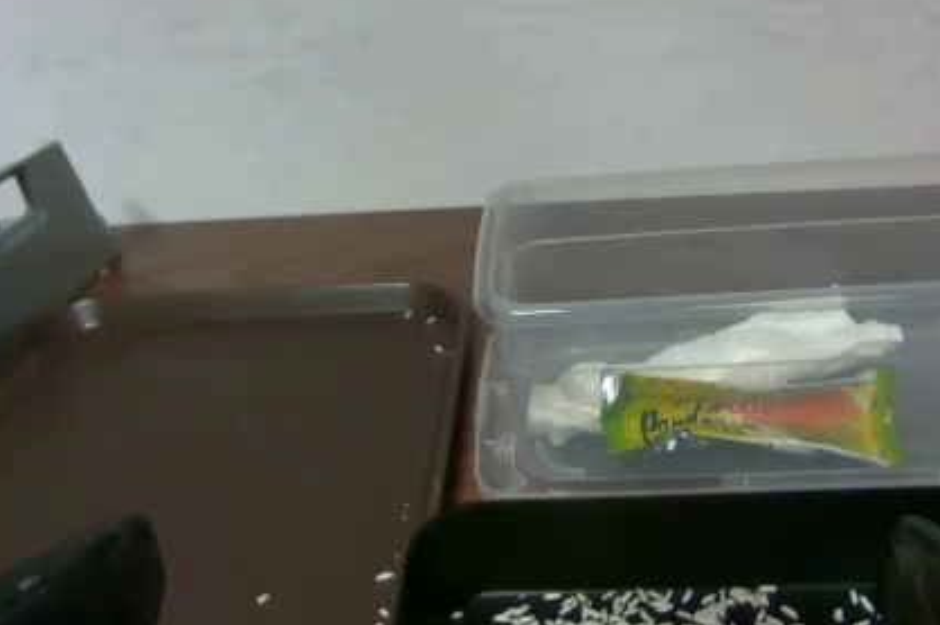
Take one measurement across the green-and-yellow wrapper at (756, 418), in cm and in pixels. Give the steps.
True size ≈ 13.2 cm
Edge pixels: (601, 421), (891, 416)
Size in the image = √((891 - 601)² + (421 - 416)²) = 290 px
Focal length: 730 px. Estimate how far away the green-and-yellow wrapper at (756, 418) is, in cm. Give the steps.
Distance = focal length · true size / size in the image = 730 · 13.2 / 290 = 33.2 cm
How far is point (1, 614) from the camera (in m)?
0.068
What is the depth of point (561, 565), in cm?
28.4
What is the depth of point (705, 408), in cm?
32.9
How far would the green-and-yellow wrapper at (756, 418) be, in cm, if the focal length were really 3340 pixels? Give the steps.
Distance = focal length · true size / size in the image = 3340 · 13.2 / 290 = 152.0 cm
